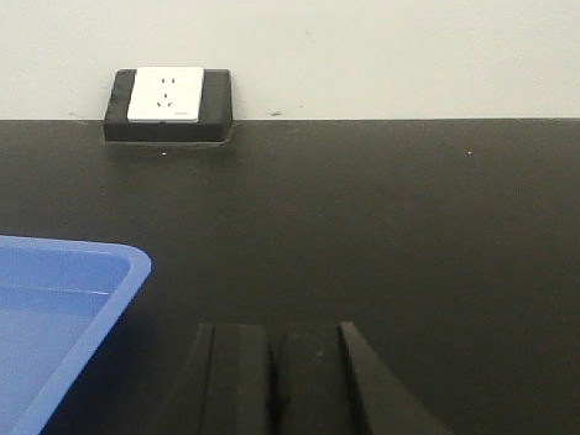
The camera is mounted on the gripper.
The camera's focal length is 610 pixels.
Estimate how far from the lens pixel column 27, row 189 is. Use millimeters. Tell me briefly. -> I'd say 616 mm.
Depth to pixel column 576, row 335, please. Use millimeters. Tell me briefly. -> 401 mm.
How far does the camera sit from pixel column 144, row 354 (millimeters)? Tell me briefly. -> It's roughly 385 mm from the lens.
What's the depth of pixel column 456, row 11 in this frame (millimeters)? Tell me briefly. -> Depth: 747 mm.
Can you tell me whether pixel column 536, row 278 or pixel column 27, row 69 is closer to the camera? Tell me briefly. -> The nearer one is pixel column 536, row 278.
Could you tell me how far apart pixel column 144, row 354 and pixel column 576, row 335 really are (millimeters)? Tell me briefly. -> approx 277 mm
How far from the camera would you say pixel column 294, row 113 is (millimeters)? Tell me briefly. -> 810 mm or so.
